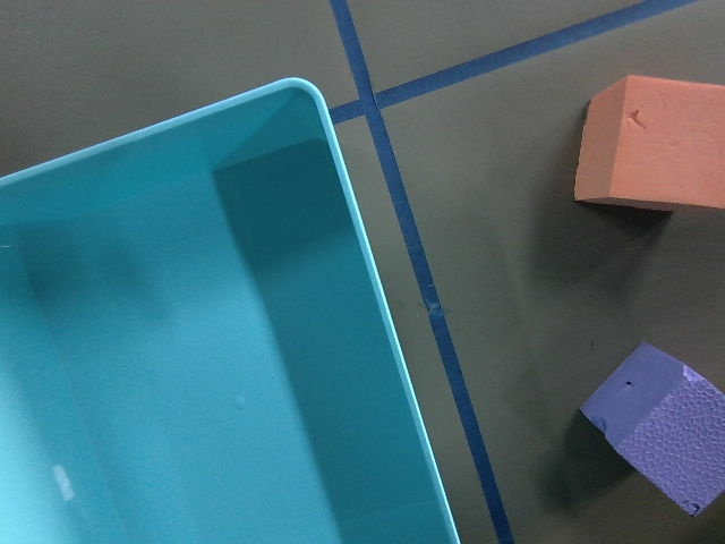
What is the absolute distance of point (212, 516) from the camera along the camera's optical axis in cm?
36.7

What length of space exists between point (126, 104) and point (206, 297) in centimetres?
13.3

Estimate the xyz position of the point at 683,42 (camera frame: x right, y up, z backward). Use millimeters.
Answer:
(192, 139, -314)

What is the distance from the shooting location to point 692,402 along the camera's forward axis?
28.1 centimetres

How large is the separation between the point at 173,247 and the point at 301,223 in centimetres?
8.6

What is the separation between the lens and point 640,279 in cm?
33.2

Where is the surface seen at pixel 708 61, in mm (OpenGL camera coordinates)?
(208, 128, -314)

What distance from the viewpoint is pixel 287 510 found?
36.3 centimetres

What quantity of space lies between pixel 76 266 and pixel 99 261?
1.6cm

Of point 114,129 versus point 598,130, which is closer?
point 598,130

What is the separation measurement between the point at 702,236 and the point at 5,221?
1.375ft

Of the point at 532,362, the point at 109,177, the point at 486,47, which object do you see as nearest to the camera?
the point at 109,177

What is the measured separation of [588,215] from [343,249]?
0.155 m

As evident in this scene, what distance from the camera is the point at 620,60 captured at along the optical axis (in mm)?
317

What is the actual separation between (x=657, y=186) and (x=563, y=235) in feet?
0.229

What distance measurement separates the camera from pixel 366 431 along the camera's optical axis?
13.91 inches

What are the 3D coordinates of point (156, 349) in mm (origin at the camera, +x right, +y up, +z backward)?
(-139, -50, -355)

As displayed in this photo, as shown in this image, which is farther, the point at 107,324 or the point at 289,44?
the point at 107,324

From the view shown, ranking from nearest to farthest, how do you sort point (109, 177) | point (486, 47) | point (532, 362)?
point (109, 177), point (486, 47), point (532, 362)

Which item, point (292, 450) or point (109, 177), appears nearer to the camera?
point (109, 177)

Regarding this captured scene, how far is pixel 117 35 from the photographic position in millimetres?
332

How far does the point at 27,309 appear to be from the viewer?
34.8 centimetres

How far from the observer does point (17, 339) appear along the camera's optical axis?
33.6 cm
